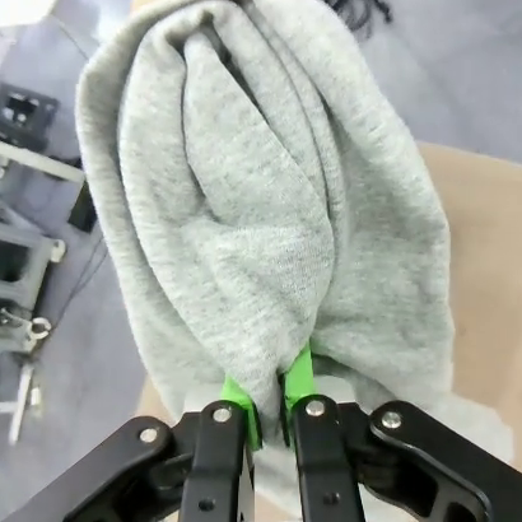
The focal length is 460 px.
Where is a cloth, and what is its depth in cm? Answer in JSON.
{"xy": [271, 217], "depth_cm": 11.0}
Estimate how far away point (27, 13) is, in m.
1.102
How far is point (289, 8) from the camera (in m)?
0.098
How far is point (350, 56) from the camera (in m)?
0.101
